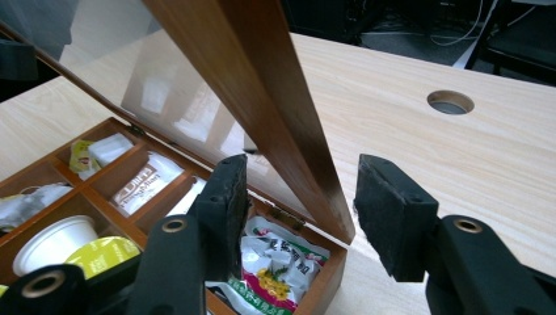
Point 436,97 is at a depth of 35 cm.
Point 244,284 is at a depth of 16 cm.
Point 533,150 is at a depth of 27 cm.
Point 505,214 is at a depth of 23 cm.
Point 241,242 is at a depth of 18 cm.
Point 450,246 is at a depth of 6 cm.
